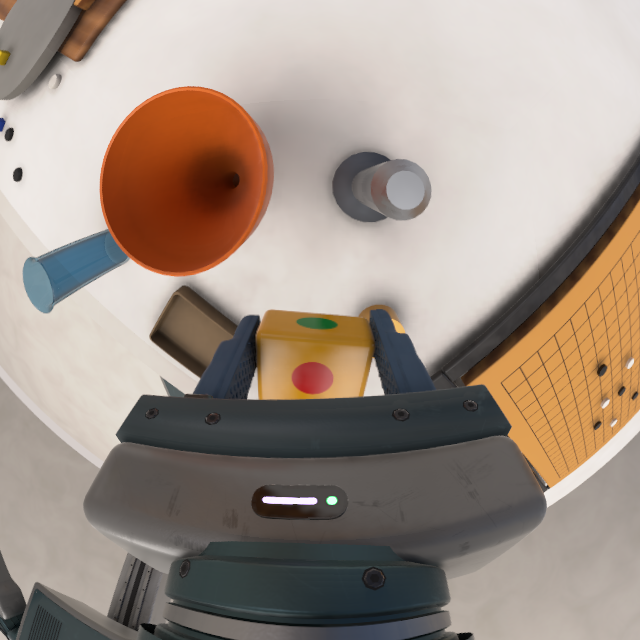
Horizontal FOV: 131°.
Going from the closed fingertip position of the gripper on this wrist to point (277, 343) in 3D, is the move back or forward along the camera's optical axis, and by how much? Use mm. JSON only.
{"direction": "back", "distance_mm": 30}

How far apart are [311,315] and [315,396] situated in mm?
44

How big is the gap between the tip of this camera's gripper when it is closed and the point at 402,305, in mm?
182

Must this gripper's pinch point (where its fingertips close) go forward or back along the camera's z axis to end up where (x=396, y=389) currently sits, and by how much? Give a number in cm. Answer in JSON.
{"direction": "back", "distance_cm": 6.6}

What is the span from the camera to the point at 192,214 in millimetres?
195

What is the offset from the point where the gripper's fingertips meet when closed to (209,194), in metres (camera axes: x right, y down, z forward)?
(-0.092, -0.112, 0.048)

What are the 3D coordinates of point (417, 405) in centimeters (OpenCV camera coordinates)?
(2.6, 2.3, 7.1)

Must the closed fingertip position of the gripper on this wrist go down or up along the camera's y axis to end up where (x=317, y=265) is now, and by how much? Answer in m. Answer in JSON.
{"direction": "up", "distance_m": 0.062}

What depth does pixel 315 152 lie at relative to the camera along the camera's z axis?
0.241m

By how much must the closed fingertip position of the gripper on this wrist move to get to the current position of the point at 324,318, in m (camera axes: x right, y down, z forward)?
(0.005, -0.005, -0.012)

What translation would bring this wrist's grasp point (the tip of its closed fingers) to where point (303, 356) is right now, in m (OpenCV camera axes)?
(-0.005, 0.014, -0.026)

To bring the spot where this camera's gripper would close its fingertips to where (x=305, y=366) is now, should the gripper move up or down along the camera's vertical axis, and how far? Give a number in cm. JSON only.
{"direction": "down", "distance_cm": 1.9}

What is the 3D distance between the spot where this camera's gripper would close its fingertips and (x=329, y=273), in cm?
14.7

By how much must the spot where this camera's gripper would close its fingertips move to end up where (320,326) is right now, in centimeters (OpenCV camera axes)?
(0.3, -0.1, -2.1)

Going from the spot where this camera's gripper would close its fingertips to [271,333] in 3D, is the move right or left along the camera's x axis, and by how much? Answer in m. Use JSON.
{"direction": "left", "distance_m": 0.021}

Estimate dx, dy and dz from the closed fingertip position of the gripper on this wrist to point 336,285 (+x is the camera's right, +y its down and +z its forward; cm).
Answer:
(2.1, -4.2, 14.2)

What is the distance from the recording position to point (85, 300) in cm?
31.7

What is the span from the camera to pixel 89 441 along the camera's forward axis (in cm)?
184.1

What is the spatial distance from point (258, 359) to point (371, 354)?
0.187 feet

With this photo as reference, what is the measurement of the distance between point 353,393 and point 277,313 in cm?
6.0
